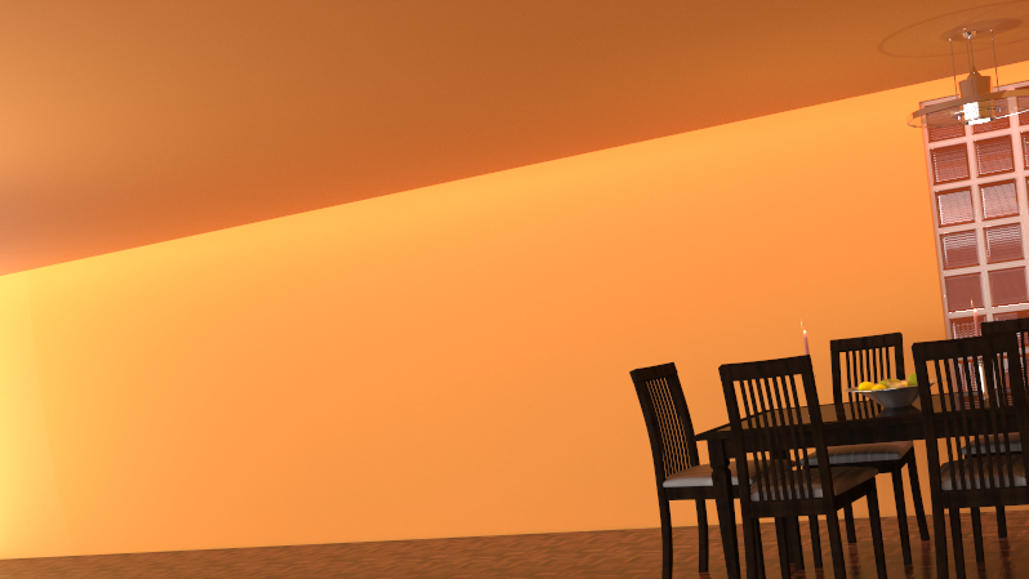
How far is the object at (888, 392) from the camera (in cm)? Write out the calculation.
Edge pixels: (848, 392), (917, 381)
True size ~ 23.0 cm
Size in the image = sqrt((917 - 848)**2 + (392 - 381)**2) = 70 px
Focal length ~ 1140 px
Distance = focal length * true size / size in the image = 1140 * 23.0 / 70 = 374.6 cm
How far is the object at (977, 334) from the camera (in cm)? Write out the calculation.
Edge pixels: (974, 305), (983, 392)
True size ~ 27.7 cm
Size in the image = sqrt((983 - 974)**2 + (392 - 305)**2) = 87 px
Distance = focal length * true size / size in the image = 1140 * 27.7 / 87 = 363.0 cm
